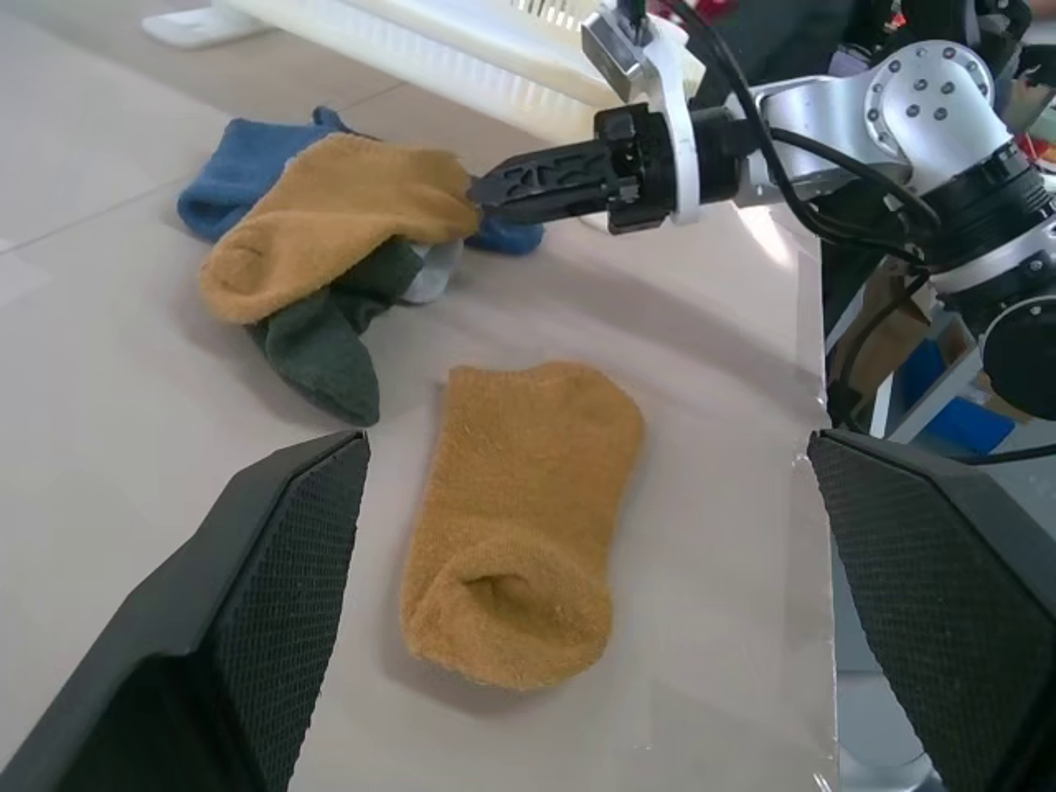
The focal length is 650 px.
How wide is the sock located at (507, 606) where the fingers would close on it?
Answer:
I'd put it at 7.5 centimetres.
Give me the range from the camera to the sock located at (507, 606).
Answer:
About 21.3 centimetres from the camera.
